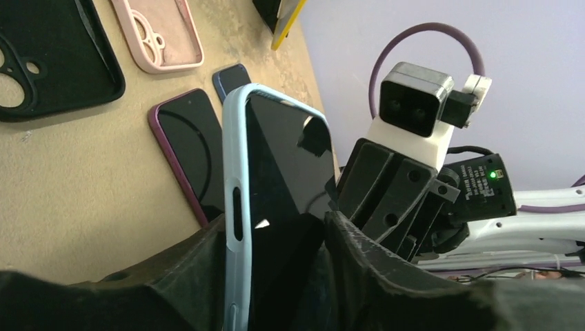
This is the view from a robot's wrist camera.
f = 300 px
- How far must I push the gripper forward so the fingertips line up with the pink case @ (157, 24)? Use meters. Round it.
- approximately 0.16 m
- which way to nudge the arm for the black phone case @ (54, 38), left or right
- left
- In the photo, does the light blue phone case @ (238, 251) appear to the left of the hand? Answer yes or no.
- yes
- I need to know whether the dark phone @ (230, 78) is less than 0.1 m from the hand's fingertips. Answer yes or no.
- no
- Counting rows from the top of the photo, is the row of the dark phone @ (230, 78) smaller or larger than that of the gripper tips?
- smaller
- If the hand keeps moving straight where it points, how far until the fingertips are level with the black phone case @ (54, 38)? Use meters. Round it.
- approximately 0.08 m
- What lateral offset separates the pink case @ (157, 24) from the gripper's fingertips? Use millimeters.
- left by 103 mm
